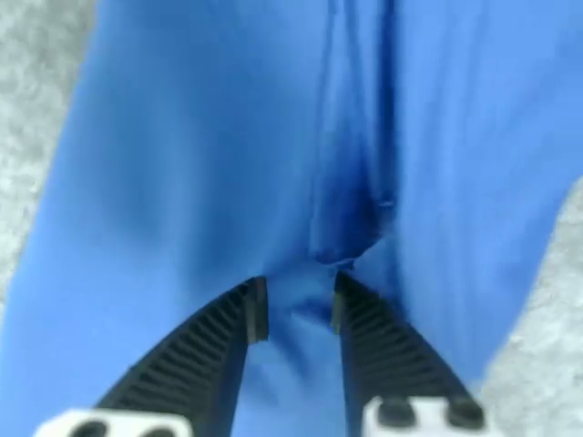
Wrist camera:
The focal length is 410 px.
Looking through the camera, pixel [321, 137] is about 11.5 centimetres away.
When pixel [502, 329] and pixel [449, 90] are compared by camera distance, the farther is pixel [502, 329].
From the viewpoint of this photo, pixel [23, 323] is 15.0 centimetres away.
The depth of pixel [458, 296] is 12.9 centimetres.
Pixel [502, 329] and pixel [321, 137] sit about 8.7 centimetres from each other.
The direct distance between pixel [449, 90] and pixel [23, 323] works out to 16.2 centimetres.
